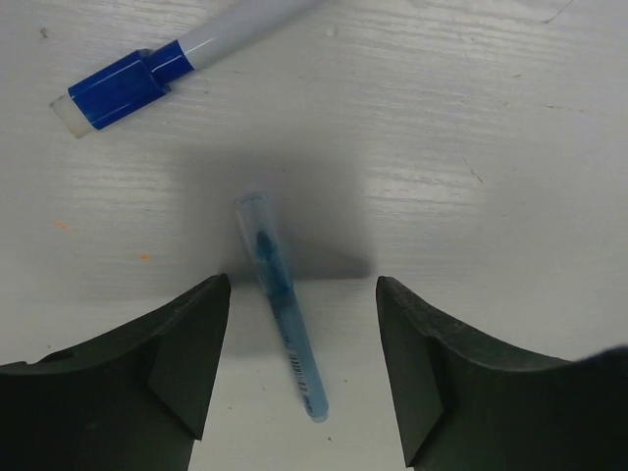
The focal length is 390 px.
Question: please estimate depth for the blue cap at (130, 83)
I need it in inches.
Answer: Roughly 4.1 in.

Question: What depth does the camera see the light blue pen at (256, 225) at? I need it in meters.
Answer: Its depth is about 0.139 m.

